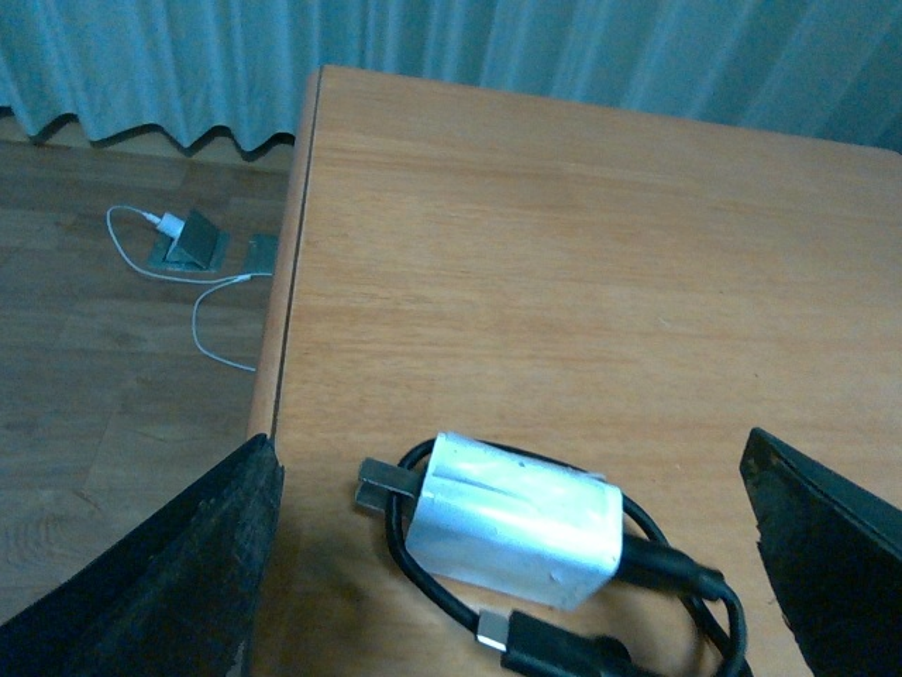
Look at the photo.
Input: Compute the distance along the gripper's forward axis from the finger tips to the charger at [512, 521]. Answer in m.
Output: 0.014
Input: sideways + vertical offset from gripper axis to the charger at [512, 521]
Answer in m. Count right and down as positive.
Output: [0.005, 0.030]
